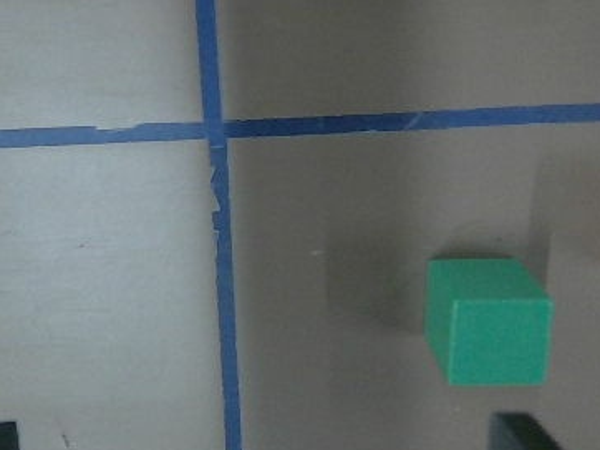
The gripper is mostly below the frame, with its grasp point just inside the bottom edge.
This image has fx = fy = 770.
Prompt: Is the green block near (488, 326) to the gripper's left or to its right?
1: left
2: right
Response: 2: right

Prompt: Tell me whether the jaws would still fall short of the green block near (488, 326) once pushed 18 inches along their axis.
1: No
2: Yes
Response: 1: No

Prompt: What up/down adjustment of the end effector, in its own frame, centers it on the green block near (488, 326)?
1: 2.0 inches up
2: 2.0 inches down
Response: 2: 2.0 inches down

